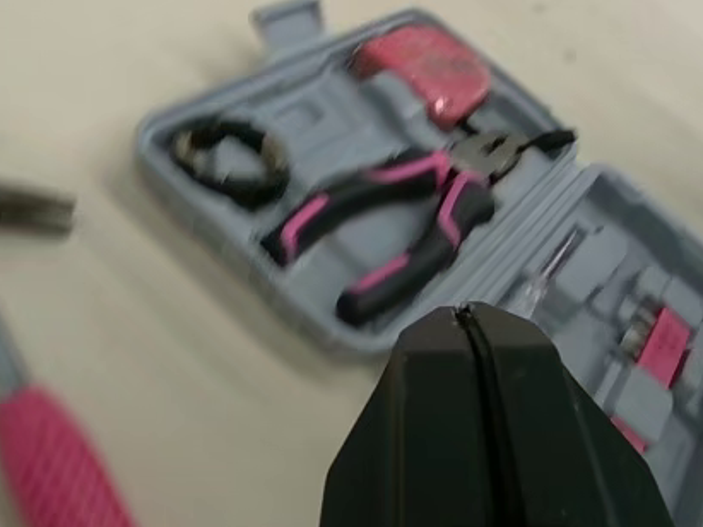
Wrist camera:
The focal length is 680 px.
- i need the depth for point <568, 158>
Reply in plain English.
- 12.4 in.
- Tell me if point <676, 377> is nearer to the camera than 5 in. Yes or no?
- No.
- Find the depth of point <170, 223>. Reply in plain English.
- 8.9 in.
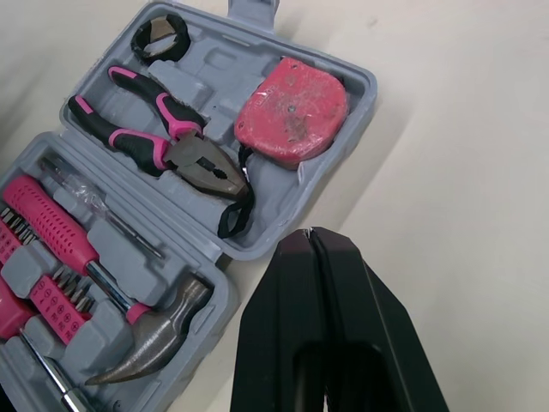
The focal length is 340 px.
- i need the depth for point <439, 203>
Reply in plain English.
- 6.6 in.
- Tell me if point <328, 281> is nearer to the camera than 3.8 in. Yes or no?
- Yes.
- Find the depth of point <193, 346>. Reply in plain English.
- 6.5 in.
